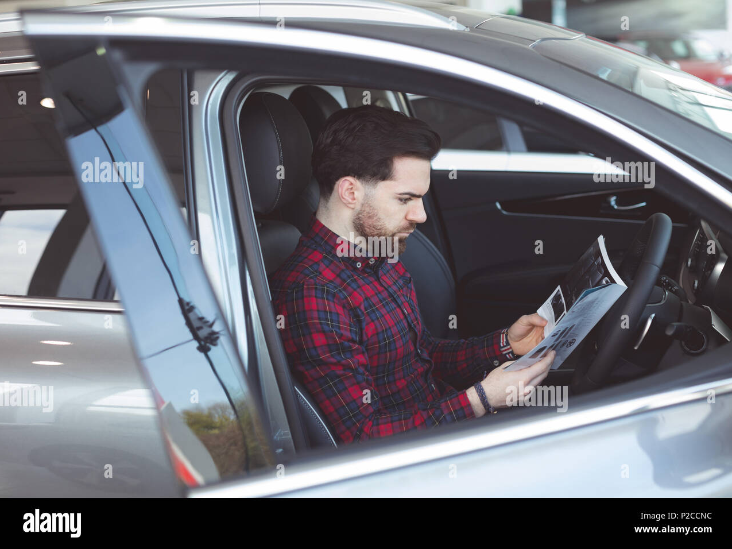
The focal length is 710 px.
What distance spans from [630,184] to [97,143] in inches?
91.0

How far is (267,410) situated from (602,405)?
64 centimetres

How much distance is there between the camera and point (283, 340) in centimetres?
161

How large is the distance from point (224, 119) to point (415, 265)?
1.33 meters

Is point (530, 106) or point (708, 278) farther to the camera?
point (708, 278)

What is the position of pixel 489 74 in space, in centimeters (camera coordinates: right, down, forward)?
(19, -31, 109)

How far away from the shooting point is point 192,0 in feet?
4.84

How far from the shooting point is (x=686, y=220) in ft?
8.34

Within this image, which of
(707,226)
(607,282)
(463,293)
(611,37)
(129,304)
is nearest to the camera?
(129,304)

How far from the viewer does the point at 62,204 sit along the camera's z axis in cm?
137

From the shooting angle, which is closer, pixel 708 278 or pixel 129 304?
pixel 129 304

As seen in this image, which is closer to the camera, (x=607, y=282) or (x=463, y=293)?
(x=607, y=282)

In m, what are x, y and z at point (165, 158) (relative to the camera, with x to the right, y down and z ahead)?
(-0.38, -0.22, 1.32)

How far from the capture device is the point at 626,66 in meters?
1.41

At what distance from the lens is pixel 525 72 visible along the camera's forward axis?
1100 millimetres

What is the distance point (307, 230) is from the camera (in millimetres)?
1813

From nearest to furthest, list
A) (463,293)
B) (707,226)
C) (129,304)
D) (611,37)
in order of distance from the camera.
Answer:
(129,304), (707,226), (463,293), (611,37)

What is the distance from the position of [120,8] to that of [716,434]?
135 centimetres

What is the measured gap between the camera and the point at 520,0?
13.9m

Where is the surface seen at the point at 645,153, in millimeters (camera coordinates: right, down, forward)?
(426, -185, 1077)

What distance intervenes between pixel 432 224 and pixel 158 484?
6.47 ft

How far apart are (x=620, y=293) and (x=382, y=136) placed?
2.26ft

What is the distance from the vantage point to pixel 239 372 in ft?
3.47
